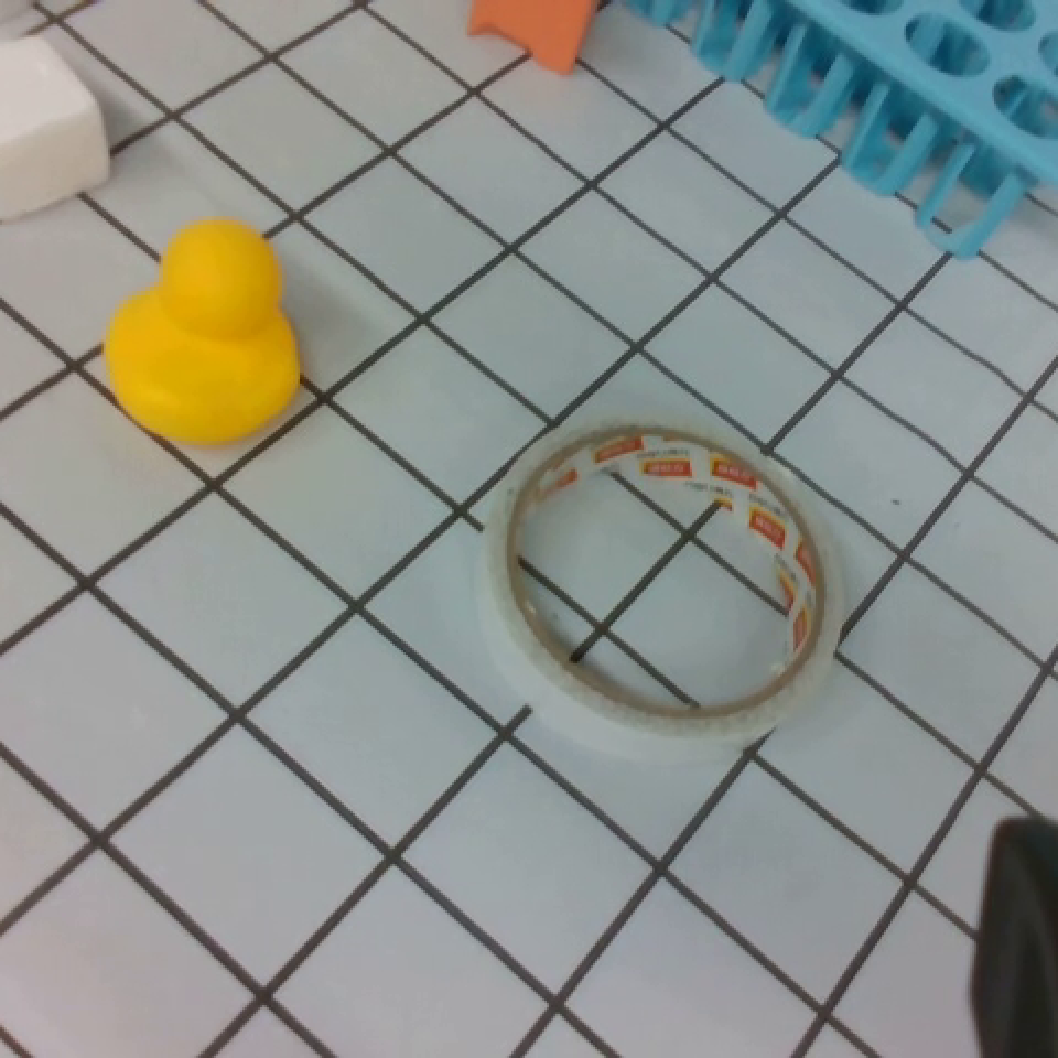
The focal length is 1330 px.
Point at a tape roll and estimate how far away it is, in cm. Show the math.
Location: (754, 490)
Edges: (479, 591), (843, 591)
Apparent size = 843 - 479 = 364 px
True size ≈ 9.4 cm
Depth = focal length · true size / apparent size = 1330 · 9.4 / 364 = 34.3 cm
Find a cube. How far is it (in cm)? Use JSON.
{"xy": [18, 126], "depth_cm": 33.8}
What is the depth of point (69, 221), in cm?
36.1
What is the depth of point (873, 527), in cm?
37.6
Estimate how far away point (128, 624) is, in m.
0.311
